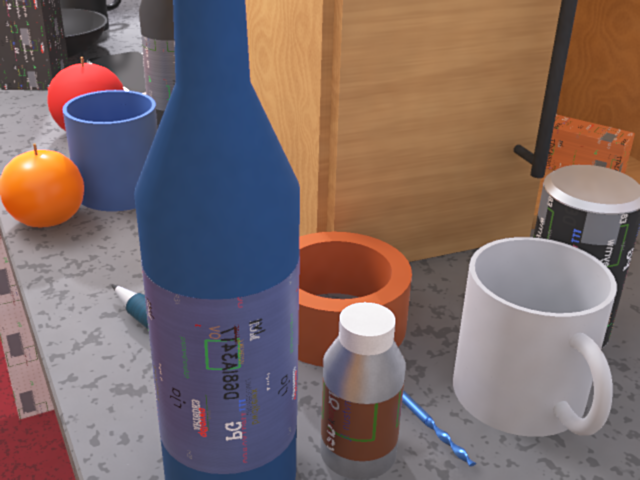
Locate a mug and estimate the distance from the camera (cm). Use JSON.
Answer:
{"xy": [533, 349], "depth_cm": 46.0}

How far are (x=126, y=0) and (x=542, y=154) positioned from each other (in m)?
0.969

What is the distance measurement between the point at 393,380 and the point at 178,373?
11.9 centimetres

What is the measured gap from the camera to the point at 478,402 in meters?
0.500

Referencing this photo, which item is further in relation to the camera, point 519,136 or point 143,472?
point 519,136

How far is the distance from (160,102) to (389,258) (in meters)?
0.367

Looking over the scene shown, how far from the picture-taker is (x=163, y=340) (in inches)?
14.85

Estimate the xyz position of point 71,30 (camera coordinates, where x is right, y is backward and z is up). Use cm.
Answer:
(-36.2, -115.4, 30.5)

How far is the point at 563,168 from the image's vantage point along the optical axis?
1.784ft

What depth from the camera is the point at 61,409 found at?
503 millimetres

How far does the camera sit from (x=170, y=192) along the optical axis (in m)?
0.336

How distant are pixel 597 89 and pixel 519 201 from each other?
0.844ft

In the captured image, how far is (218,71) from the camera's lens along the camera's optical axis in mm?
323

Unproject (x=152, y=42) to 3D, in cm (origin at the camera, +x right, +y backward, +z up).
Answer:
(-16.9, -79.7, 19.9)

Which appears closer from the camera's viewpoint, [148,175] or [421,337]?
[148,175]

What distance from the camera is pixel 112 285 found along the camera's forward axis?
606 mm

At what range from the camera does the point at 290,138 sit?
64.5cm

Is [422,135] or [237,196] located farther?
[422,135]
